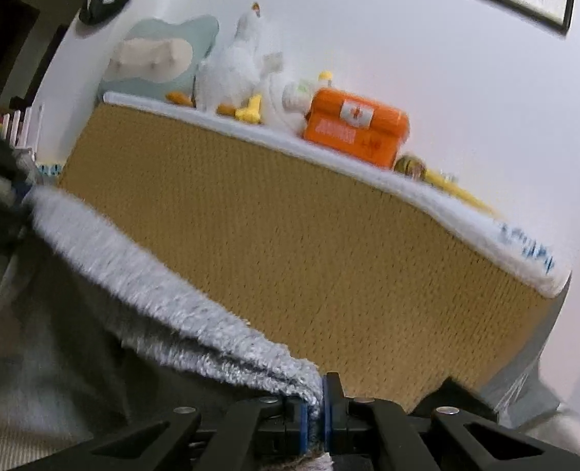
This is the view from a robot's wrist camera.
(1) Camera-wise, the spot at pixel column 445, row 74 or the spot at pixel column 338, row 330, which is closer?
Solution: the spot at pixel column 338, row 330
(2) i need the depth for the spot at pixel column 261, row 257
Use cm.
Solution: 71.9 centimetres
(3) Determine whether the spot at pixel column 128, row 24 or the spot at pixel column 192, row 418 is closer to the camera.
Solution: the spot at pixel column 192, row 418
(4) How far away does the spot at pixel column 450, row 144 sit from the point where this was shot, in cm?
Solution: 78.8 centimetres
